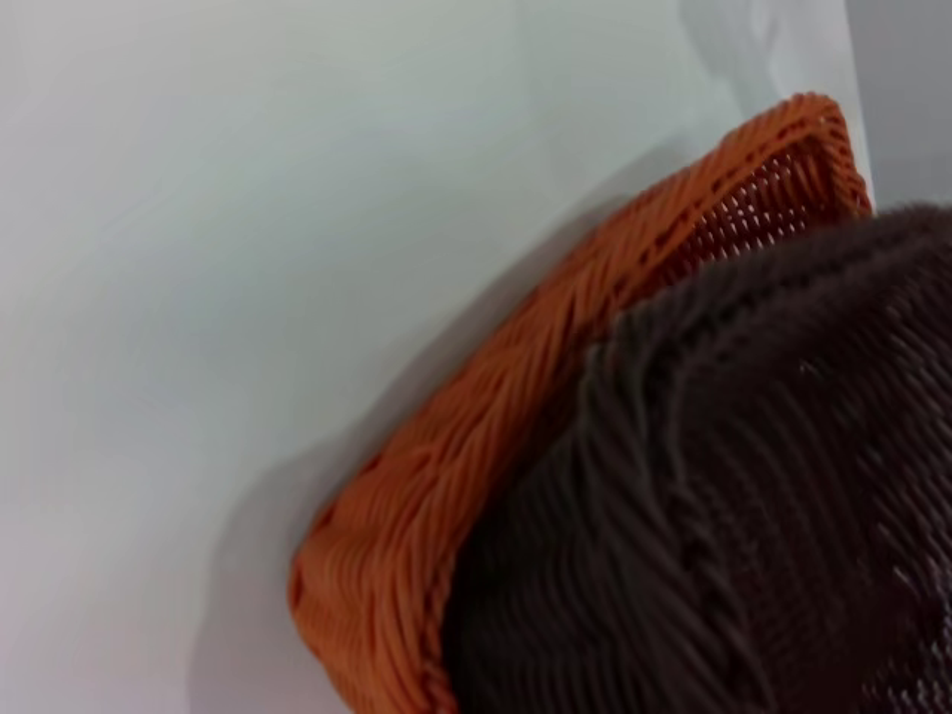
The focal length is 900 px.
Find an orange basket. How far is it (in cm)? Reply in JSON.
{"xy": [476, 463], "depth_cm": 21.6}
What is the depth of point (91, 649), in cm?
23.2
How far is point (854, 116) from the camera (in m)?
0.608
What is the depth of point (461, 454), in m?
0.217
